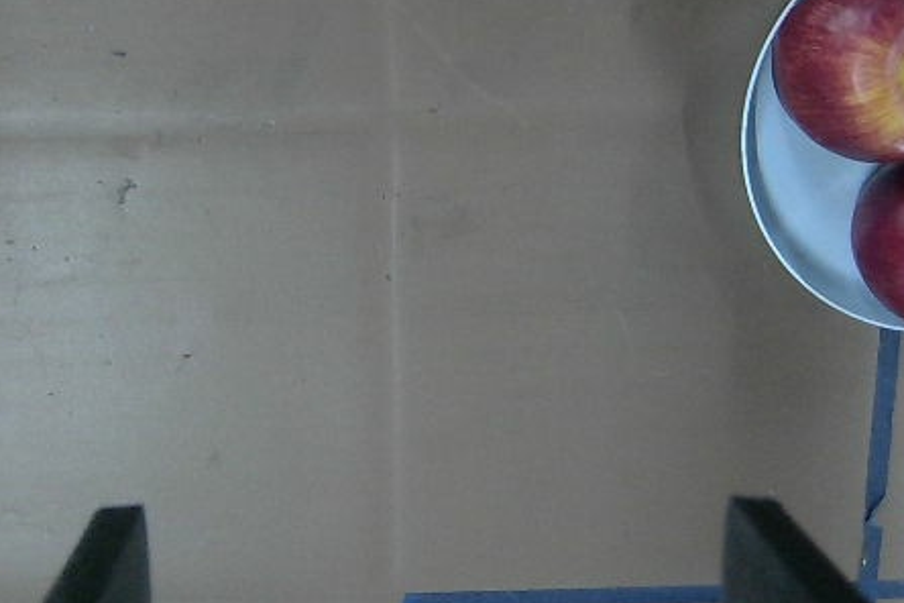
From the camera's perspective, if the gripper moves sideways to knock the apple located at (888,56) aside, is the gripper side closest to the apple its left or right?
Right.
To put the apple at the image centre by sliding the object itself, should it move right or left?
Left.
